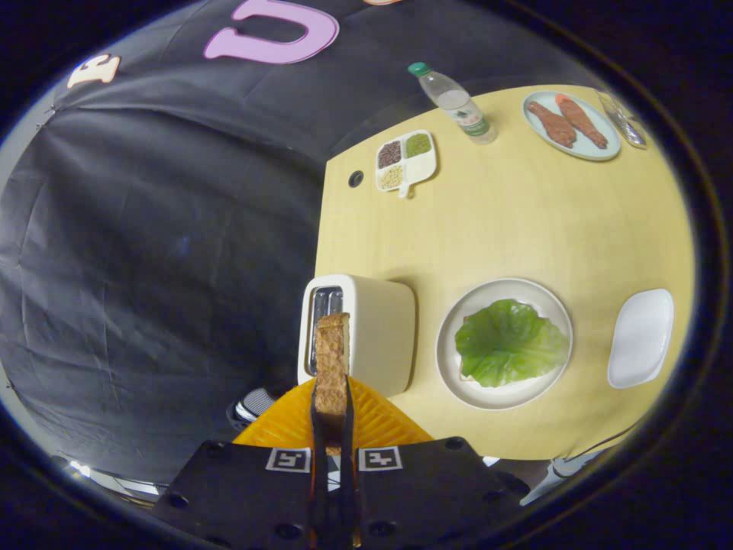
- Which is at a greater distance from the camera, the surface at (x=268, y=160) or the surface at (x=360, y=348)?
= surface at (x=268, y=160)
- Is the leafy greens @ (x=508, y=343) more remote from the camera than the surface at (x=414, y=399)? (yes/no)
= no
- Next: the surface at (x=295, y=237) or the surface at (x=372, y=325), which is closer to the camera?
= surface at (x=372, y=325)
